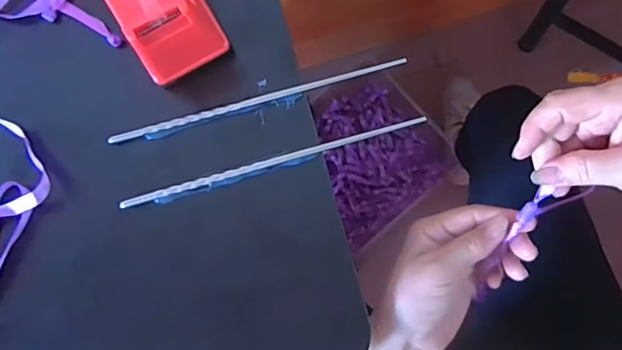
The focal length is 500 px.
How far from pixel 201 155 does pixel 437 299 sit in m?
0.197

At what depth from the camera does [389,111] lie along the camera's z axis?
1.057 meters

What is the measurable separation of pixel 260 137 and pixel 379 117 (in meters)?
0.692

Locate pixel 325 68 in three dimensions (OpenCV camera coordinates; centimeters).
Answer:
(3.4, -22.9, 104.6)

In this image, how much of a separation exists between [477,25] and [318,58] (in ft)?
1.313

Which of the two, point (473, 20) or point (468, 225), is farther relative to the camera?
point (473, 20)

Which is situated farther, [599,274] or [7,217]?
[599,274]

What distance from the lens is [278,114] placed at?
1.216ft

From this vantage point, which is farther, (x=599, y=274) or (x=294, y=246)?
(x=599, y=274)

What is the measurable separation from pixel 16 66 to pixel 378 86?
29.95 inches

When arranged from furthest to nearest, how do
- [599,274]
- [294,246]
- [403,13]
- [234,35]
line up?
1. [403,13]
2. [599,274]
3. [234,35]
4. [294,246]

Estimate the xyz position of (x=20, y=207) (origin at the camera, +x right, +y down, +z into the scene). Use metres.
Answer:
(-0.200, 0.020, 0.375)

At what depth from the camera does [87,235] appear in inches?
14.87

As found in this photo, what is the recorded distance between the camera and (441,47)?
45.20 inches

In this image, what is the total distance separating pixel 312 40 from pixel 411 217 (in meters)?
0.405

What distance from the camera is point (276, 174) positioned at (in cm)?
36.2

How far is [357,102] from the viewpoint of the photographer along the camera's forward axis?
3.508 feet

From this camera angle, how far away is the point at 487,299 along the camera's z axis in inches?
23.56

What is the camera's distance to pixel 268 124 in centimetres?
37.1

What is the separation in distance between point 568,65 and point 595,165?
2.850 feet

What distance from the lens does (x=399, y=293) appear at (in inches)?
13.54

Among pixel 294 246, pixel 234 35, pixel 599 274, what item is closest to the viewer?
pixel 294 246

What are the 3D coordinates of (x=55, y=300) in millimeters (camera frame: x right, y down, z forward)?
(-174, 85, 374)
